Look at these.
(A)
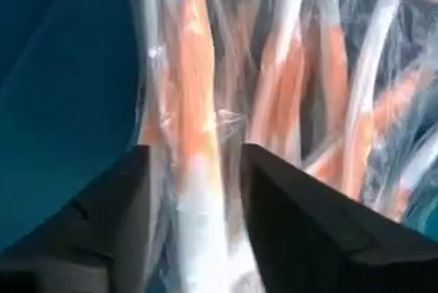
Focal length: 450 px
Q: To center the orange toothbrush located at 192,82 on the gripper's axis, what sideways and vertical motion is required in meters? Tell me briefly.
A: That's 0.002 m to the left and 0.014 m up.
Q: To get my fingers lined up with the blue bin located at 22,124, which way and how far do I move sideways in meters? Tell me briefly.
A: 0.066 m to the left, roughly.
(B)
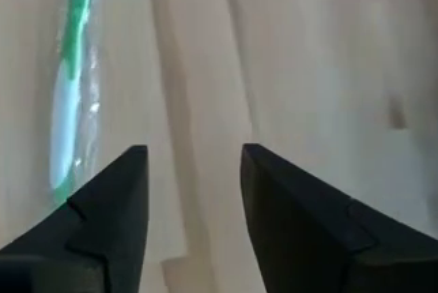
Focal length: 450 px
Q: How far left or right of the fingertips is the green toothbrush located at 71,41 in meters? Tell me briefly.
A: From here, 0.057 m to the left.
